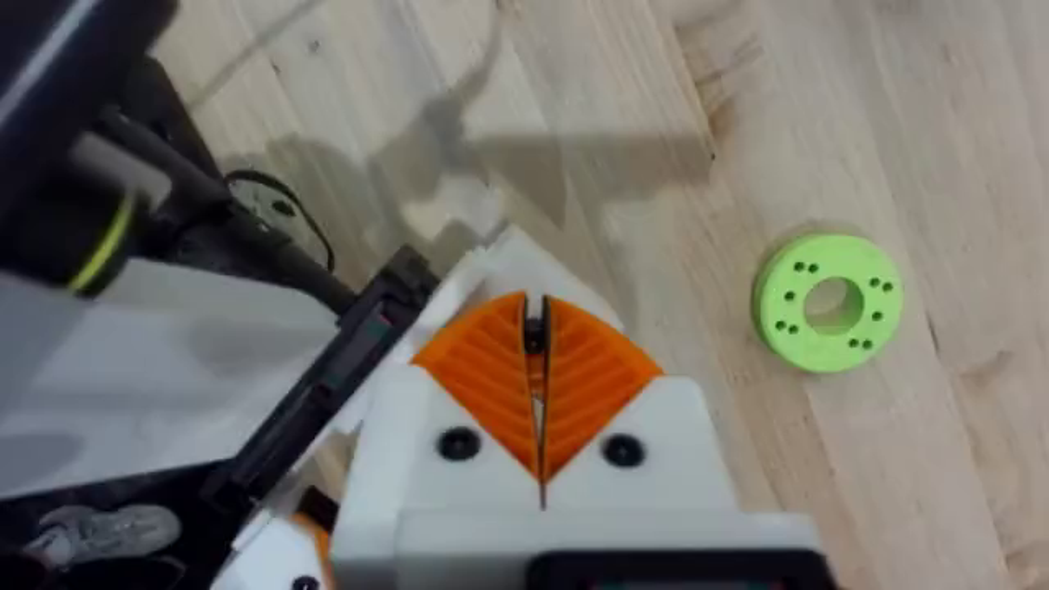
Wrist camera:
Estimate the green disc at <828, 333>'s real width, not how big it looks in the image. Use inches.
Around 3.6 inches across.
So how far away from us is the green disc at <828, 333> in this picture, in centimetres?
37.9 centimetres, roughly.
